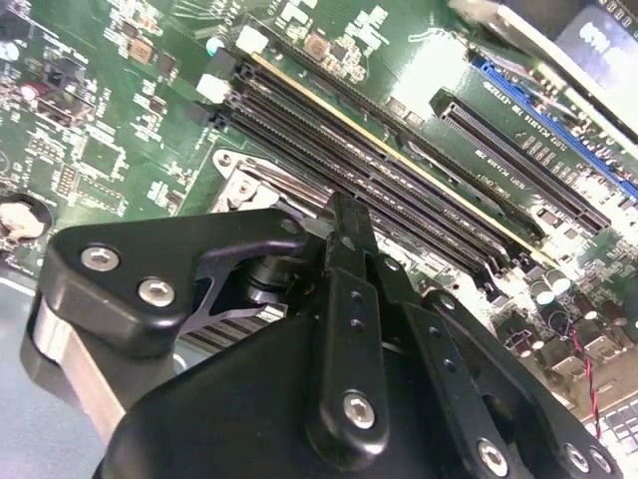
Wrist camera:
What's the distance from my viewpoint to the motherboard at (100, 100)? It's 15.7 centimetres away.
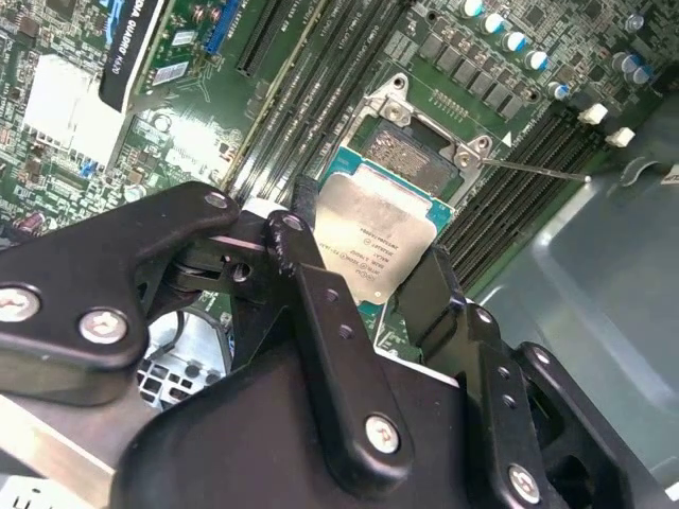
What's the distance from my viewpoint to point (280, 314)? It's 8.9 centimetres away.
